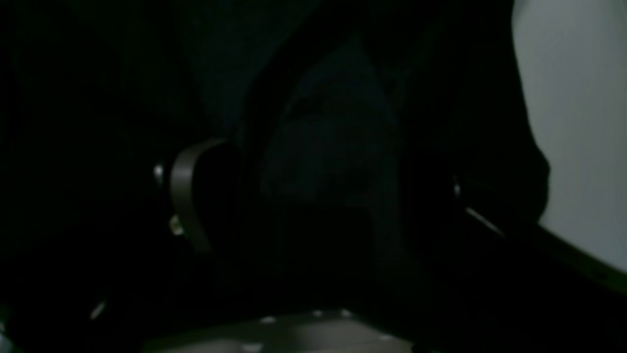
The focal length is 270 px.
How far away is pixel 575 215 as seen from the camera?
0.177 metres

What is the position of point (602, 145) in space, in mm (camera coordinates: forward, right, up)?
(181, 198, 22)

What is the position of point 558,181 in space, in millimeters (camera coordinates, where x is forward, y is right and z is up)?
(169, 155, -3)

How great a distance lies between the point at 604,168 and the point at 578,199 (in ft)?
0.109

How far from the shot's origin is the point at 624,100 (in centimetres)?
18.7

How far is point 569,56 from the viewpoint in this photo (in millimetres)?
168

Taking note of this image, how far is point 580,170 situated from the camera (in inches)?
6.93

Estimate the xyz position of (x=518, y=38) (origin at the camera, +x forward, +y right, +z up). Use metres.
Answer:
(0.134, 0.103, 0.070)

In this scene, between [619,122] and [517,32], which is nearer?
[517,32]

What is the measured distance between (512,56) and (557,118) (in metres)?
0.071

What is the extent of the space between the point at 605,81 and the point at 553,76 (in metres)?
0.054

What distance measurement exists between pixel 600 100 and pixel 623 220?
0.092m

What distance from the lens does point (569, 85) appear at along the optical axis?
6.65 inches

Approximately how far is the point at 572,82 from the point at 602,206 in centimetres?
9.0

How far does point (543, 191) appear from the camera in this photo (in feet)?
0.458

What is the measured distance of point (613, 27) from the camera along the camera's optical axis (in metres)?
0.180

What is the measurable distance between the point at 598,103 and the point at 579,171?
4.9 centimetres

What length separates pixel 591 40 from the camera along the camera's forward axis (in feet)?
0.570

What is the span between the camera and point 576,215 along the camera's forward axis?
17.7 cm
